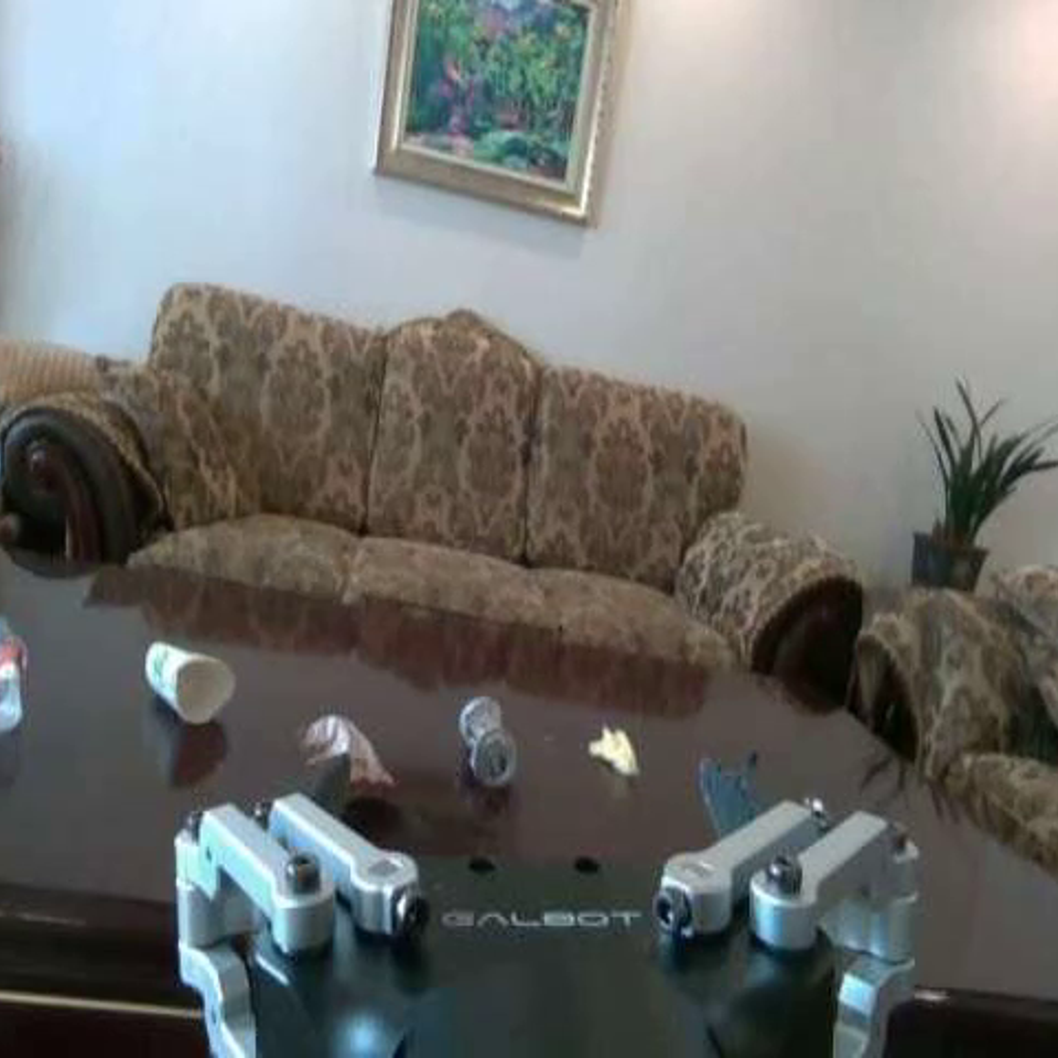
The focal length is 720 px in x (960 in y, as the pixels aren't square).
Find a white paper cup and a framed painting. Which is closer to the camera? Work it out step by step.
White paper cup: pixel (192, 682), depth ≈ 88.3 cm
Framed painting: pixel (497, 104), depth ≈ 258.7 cm
Depths: 88.3 < 258.7
Closer to the camera: white paper cup
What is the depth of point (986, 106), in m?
2.748
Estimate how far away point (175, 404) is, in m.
1.974
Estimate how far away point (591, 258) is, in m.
2.692
